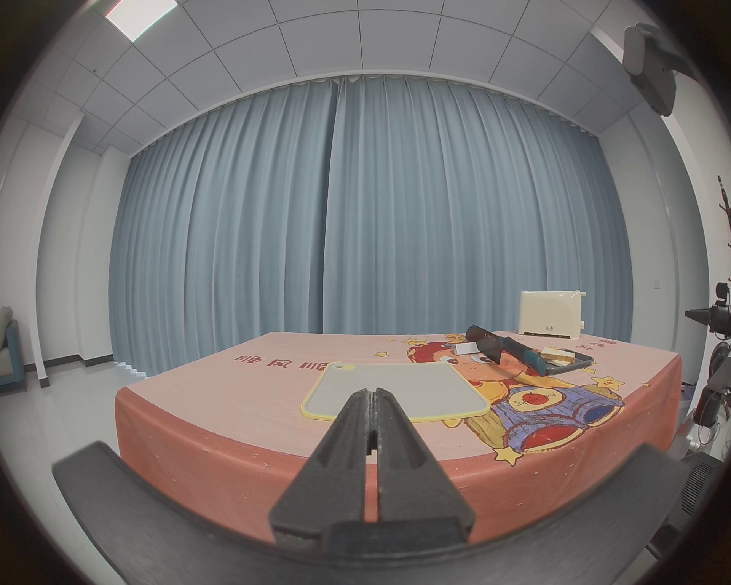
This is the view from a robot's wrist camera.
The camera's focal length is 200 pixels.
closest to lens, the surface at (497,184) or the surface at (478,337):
the surface at (478,337)
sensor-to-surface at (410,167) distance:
1.19 m
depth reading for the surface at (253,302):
1.24 m
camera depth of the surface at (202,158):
1.24 m
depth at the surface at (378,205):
1.20 m
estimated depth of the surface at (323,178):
1.20 m
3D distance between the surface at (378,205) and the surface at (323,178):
0.42 m
